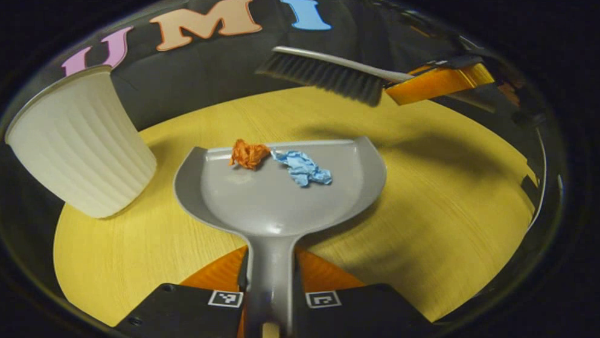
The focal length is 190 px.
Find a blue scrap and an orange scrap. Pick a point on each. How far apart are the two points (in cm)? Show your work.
Blue scrap: at (306, 168), depth ≈ 20.0 cm
Orange scrap: at (247, 153), depth ≈ 21.6 cm
Gap across the image ≈ 6.9 cm
Depth gap = 21.6 − 20.0 = 1.6 cm
Distance = √(gap across the image² + depth gap²) = √(6.9² + 1.6²) = 7.1 cm
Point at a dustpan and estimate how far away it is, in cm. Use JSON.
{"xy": [276, 187], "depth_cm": 20.2}
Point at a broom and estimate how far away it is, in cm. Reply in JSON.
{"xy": [324, 75], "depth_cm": 16.4}
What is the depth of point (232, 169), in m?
0.223
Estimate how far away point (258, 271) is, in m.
0.113
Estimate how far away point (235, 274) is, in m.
0.097
